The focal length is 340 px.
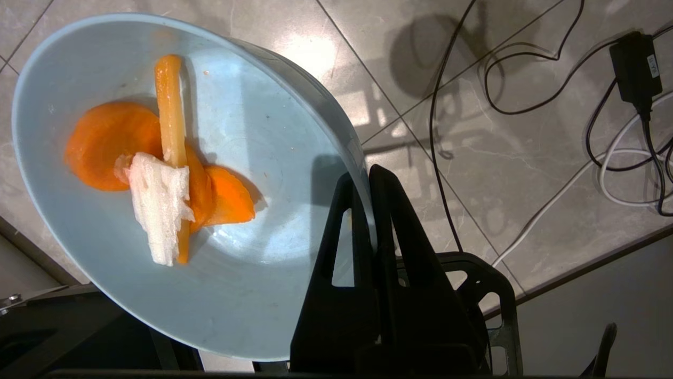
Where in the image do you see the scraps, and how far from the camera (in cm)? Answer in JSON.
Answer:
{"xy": [162, 174], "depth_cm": 12.1}

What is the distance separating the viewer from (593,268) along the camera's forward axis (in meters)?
0.796

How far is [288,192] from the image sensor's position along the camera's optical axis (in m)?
0.145

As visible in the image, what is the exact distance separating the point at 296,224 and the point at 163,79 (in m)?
0.076

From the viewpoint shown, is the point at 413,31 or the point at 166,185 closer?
the point at 166,185

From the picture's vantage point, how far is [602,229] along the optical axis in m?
0.771

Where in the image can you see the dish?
(253,298)

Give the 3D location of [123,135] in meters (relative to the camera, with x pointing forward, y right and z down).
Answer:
(0.118, -0.073, -0.018)

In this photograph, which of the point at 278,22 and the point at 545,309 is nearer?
the point at 278,22

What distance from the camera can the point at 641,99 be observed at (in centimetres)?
63.3

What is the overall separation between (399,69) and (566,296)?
642 mm

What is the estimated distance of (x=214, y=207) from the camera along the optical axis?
0.463ft

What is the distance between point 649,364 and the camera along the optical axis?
58.1 cm

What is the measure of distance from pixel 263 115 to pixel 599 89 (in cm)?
77.3

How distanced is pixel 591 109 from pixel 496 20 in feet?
0.868

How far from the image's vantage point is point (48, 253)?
3.076 ft

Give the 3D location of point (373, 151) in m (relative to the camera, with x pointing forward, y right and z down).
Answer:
(0.750, 0.079, -0.083)

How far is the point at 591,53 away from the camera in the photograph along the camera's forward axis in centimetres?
63.7

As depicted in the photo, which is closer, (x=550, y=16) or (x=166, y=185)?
(x=166, y=185)
